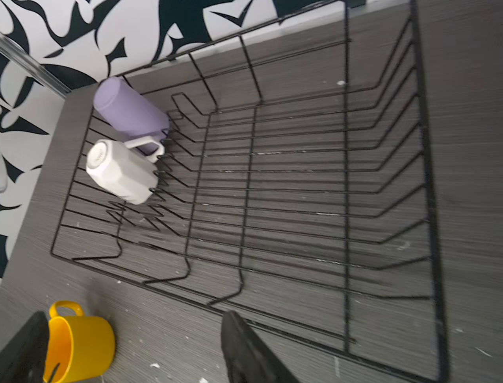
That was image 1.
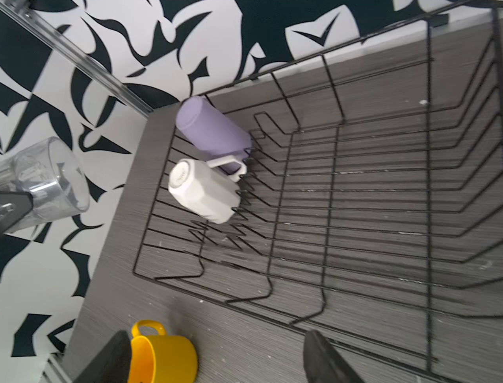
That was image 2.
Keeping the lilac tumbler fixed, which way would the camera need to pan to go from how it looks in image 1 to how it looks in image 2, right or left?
left
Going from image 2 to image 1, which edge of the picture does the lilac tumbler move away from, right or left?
right
